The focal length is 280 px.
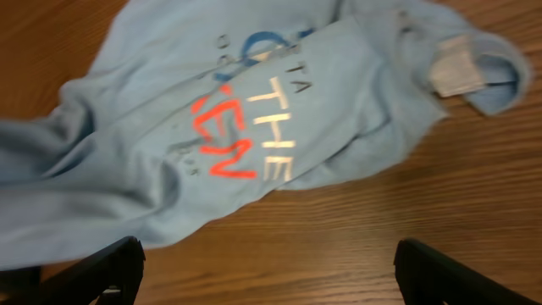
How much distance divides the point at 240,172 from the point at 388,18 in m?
0.185

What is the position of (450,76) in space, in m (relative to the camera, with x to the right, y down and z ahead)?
(0.126, -0.052, 0.188)

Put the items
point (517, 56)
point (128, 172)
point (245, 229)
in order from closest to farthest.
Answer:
point (517, 56)
point (245, 229)
point (128, 172)

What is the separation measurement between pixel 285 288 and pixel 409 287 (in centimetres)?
22.3

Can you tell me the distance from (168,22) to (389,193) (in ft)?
0.940

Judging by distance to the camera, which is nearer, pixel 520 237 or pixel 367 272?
pixel 520 237

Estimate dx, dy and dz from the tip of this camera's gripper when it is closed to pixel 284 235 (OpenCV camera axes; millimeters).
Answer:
(16, 51, 184)

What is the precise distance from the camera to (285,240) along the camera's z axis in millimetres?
278

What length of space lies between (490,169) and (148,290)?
0.404 metres

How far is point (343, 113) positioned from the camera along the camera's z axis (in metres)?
0.216

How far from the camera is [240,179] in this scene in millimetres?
282

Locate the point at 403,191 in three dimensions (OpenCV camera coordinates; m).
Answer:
(0.114, 0.034, 0.231)

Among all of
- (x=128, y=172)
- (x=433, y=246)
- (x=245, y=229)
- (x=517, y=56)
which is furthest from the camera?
(x=128, y=172)

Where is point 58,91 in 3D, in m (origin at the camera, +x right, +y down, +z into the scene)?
(-0.301, -0.086, 0.389)

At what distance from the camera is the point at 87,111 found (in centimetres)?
36.9

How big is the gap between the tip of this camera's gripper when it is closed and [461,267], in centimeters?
5.6

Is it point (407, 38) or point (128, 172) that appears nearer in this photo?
point (407, 38)

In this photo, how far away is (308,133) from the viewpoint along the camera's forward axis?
0.235 m

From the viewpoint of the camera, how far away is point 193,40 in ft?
0.959

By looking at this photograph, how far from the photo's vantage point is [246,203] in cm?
29.1

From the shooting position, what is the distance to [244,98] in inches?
9.70

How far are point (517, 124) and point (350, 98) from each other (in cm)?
12.0

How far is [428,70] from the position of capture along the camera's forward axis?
0.191 metres

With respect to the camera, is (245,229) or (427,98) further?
(245,229)

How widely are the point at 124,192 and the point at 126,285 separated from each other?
0.273 metres

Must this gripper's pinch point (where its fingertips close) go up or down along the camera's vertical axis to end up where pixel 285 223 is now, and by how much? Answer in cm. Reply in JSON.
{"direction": "down", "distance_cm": 3.7}

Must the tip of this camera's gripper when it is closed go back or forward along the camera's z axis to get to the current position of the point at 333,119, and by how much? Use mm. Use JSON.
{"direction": "forward", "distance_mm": 126}
